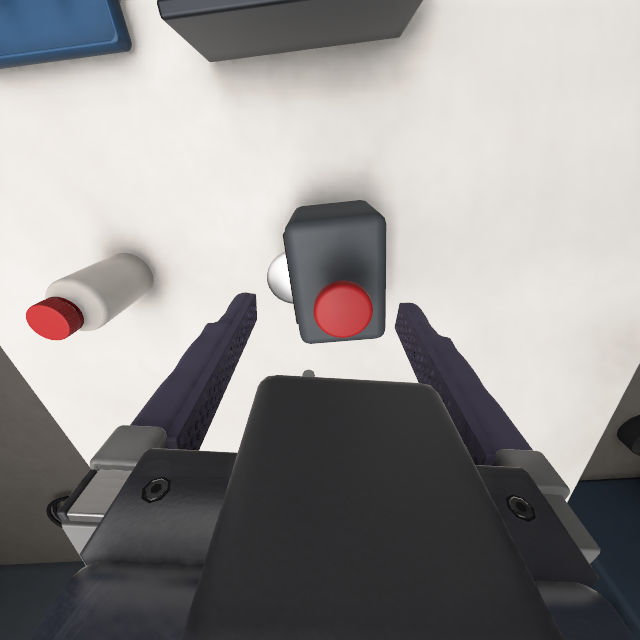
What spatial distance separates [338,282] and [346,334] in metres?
0.05

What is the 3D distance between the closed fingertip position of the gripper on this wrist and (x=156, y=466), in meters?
0.12

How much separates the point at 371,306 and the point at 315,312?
0.05m

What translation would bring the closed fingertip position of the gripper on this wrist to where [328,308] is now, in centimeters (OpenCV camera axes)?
(0.3, -0.5, 8.1)

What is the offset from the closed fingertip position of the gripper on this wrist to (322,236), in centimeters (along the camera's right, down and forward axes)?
(-0.2, -7.4, 10.8)

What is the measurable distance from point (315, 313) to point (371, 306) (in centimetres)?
4.8

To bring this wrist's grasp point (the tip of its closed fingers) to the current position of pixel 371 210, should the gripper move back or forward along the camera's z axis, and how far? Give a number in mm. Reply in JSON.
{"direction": "forward", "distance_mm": 120}

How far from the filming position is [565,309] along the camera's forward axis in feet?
1.50

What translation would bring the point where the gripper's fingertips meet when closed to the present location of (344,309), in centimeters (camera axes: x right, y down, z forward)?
(1.7, -0.4, 8.1)

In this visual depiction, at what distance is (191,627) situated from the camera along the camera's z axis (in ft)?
0.07

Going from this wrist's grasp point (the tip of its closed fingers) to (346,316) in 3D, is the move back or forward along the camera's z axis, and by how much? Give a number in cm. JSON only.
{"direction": "forward", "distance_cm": 8.4}

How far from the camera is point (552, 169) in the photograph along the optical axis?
36.5 centimetres

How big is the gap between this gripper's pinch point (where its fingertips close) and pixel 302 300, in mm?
143

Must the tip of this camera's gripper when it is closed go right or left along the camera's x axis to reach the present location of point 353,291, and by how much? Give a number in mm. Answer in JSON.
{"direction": "right", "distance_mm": 24}

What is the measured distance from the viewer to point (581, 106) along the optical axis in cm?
33.4

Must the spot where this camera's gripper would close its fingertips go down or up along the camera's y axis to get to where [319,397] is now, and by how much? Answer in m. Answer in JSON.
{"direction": "down", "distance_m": 0.017}

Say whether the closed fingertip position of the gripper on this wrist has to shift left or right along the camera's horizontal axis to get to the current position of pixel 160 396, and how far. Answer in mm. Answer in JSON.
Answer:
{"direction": "left", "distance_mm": 52}

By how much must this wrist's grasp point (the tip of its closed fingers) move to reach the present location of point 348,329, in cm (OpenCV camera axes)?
(2.1, 1.4, 9.1)

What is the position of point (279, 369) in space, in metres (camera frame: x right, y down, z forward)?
(-0.071, 0.087, 0.514)

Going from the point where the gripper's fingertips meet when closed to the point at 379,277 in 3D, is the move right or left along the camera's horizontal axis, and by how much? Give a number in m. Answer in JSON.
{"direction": "right", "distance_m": 0.057}
